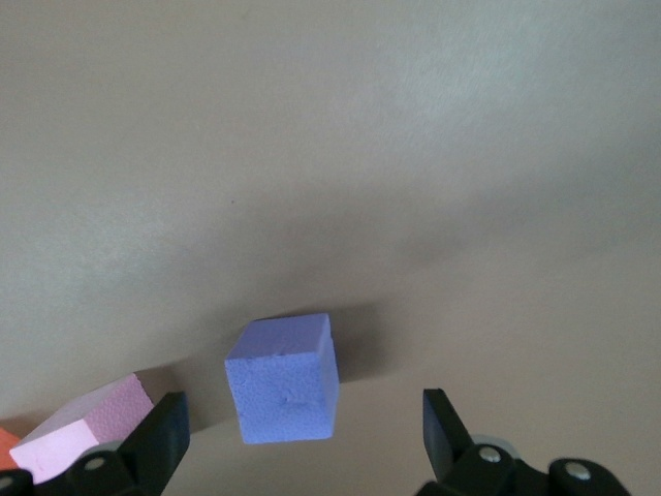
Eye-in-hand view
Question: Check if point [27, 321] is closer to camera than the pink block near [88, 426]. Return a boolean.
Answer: false

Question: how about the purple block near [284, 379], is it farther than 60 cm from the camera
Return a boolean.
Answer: false

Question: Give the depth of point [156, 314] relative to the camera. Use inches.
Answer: Maybe 11.9 in.

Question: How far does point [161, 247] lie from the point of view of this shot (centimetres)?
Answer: Close to 28.9 cm.

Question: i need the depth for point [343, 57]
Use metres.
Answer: Somewhere near 0.250 m.

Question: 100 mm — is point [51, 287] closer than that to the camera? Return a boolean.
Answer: false

